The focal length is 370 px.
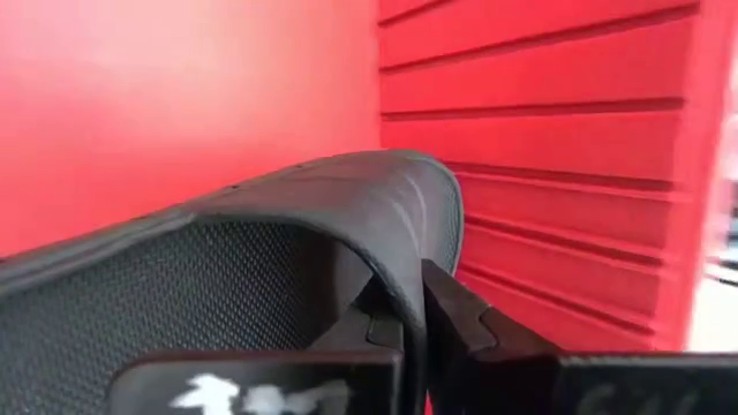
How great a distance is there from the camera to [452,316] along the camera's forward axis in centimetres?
6.9

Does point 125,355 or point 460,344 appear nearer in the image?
point 460,344

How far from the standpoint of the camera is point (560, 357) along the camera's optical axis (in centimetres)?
3.5

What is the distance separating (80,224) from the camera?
0.168 m

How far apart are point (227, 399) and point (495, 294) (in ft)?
0.714

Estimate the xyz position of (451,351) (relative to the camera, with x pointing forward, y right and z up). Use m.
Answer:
(0.067, 0.015, -0.025)

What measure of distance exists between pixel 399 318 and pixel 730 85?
15.7 cm

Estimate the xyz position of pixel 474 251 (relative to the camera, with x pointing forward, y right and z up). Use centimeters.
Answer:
(23.6, 6.6, -2.7)

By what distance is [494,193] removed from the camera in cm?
21.7

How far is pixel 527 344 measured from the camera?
0.059 m

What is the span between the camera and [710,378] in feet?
0.112

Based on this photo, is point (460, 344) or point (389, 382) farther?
point (460, 344)

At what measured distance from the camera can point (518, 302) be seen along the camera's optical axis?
0.219m

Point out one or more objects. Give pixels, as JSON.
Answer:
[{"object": "black slide", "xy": [397, 249]}]

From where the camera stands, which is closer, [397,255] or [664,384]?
[664,384]

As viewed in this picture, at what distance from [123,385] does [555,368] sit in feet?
0.137

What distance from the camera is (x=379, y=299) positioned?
76 mm
